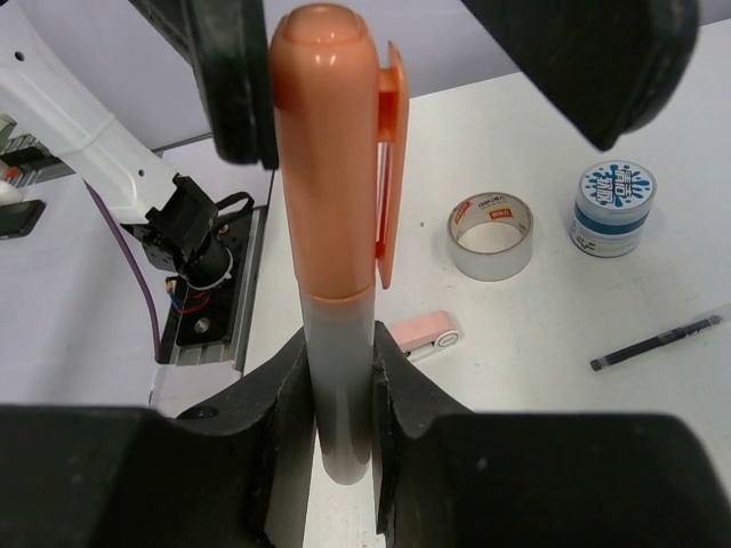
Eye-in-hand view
Operator: Determine the length of the blue-lid jar near (615,194). Write numbers in words.
Robot: ninety-two millimetres
Operator: Out of the blue-lid jar near (615,194) and the orange marker near (340,105), which one is the farther away?
Robot: the blue-lid jar
